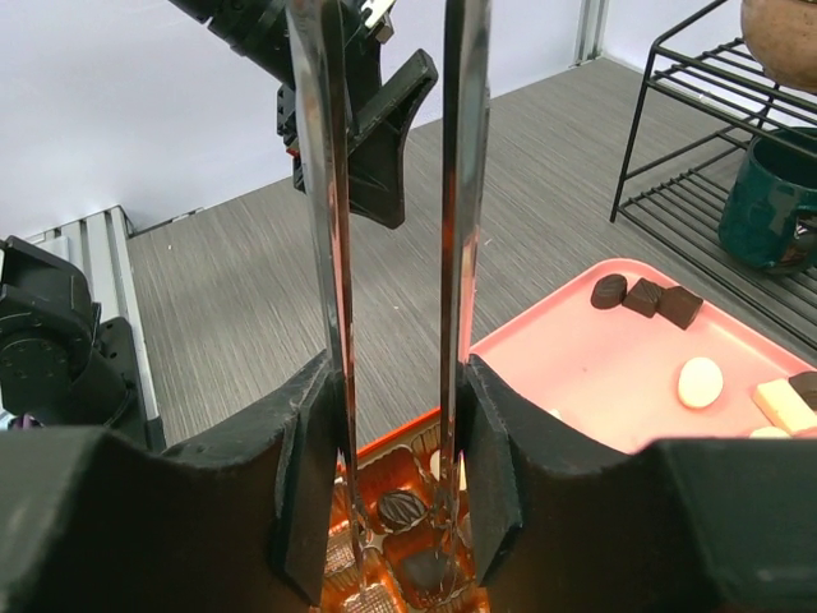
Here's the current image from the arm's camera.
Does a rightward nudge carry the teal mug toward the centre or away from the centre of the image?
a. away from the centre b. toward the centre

a

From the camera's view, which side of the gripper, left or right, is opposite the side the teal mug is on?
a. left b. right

a

